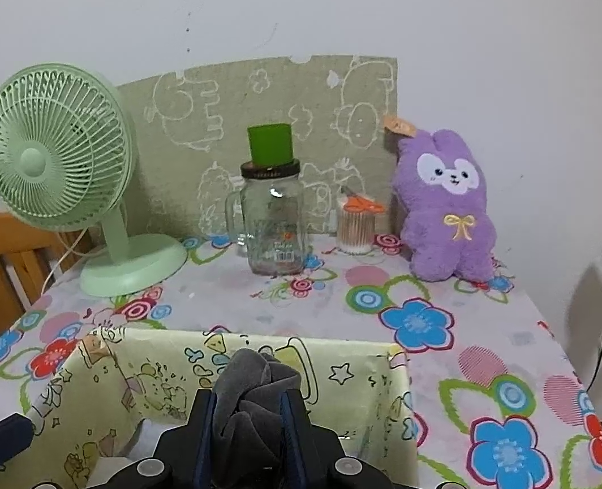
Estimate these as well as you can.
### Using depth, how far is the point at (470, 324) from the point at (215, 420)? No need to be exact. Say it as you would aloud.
Thirty-two centimetres

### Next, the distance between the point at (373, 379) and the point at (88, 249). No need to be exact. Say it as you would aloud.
Sixty centimetres

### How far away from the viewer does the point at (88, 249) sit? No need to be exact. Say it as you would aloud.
Fifty-eight centimetres

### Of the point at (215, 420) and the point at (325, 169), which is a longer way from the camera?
The point at (325, 169)

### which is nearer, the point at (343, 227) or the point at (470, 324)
The point at (470, 324)

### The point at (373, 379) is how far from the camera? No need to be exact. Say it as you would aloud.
Eighteen centimetres

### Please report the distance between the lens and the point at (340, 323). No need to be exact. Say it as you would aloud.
Thirty-five centimetres

